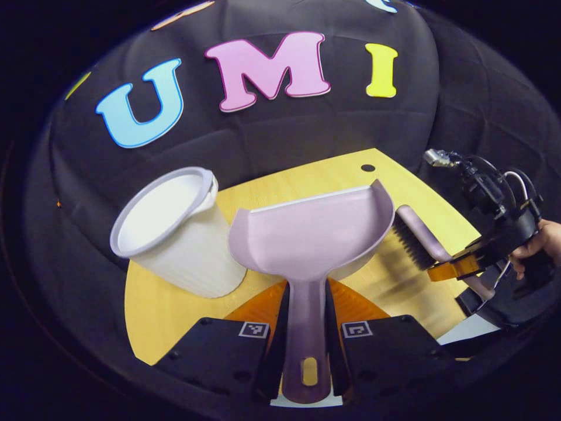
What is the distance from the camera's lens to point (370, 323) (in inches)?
2.67

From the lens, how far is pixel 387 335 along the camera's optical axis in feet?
0.181

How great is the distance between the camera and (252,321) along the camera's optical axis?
8.5 centimetres

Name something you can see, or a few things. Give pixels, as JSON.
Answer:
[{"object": "small broom", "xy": [419, 237]}, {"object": "lilac dustpan", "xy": [311, 233]}, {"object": "white ribbed garbage bin", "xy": [176, 240]}]

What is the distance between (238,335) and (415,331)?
0.273 ft

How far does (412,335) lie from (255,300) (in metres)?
0.098

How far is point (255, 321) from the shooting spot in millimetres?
86

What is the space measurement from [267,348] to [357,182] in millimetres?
574

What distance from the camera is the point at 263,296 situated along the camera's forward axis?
4.62 inches

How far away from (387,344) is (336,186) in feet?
1.770

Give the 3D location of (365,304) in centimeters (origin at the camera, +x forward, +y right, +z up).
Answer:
(9.2, 5.0, -6.6)

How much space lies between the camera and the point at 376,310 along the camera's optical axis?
0.277 ft

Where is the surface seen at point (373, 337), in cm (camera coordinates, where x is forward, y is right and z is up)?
(5.6, 3.9, -6.4)

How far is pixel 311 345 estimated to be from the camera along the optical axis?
0.088m

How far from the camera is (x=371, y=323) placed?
6.7cm
